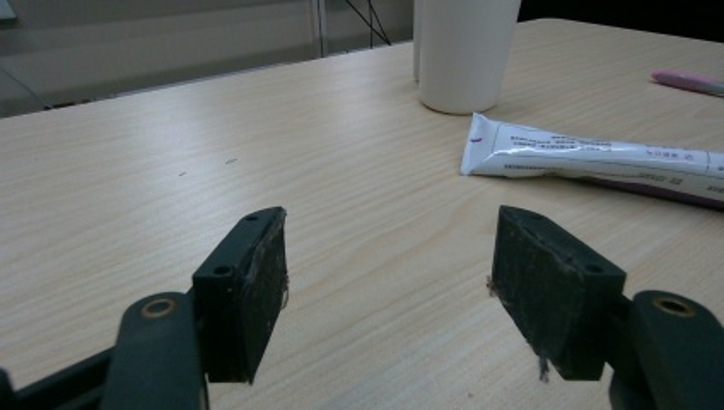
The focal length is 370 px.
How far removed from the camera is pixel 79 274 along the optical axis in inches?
6.84

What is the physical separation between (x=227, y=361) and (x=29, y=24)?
1527mm

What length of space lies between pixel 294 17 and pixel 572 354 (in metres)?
1.656

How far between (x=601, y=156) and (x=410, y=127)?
0.136 meters

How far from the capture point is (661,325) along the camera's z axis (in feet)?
0.190

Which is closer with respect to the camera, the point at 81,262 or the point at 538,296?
the point at 538,296

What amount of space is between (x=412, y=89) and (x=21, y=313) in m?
0.330

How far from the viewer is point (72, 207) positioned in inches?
8.54

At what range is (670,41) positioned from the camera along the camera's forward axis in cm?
48.8

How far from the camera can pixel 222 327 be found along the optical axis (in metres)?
0.069

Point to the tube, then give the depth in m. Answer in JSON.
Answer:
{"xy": [588, 158], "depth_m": 0.205}

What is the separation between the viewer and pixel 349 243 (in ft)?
0.614

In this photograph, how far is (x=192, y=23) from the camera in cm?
132.0

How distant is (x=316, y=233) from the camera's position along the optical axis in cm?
19.4

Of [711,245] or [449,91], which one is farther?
[449,91]

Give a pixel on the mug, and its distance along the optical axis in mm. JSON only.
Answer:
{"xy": [465, 52], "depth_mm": 278}

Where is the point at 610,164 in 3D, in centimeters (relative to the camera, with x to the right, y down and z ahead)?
(13.8, -2.2, 20.2)

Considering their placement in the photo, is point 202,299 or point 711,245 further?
point 711,245

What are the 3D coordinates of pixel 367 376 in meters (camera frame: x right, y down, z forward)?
(0.003, 0.061, 0.131)
